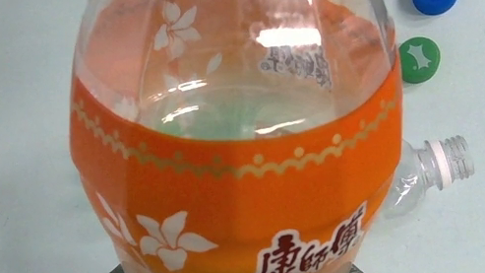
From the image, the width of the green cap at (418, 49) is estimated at 0.026 metres.
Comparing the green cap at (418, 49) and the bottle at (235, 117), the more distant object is the green cap.
